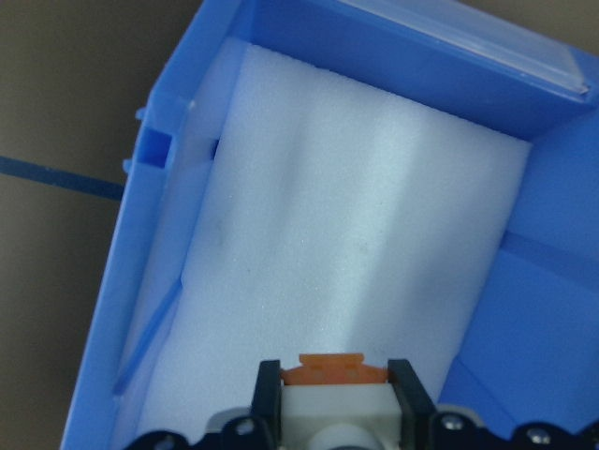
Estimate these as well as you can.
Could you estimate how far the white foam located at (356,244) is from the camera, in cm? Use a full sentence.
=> The camera sees the white foam located at (356,244) at a depth of 27.7 cm.
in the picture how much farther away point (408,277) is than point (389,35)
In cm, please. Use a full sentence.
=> The depth of point (408,277) exceeds that of point (389,35) by 7.3 cm.
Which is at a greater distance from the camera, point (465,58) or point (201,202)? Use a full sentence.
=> As for point (465,58) and point (201,202), the farther away is point (201,202).
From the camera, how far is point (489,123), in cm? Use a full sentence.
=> Point (489,123) sits 26.6 cm from the camera.
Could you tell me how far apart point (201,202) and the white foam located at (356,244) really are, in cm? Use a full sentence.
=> Measured in 3D, the distance from point (201,202) to the white foam located at (356,244) is 10.0 cm.
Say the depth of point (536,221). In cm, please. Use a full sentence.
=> The distance between the lens and point (536,221) is 25.6 cm.
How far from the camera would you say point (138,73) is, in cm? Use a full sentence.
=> In camera coordinates, point (138,73) has a depth of 24.5 cm.
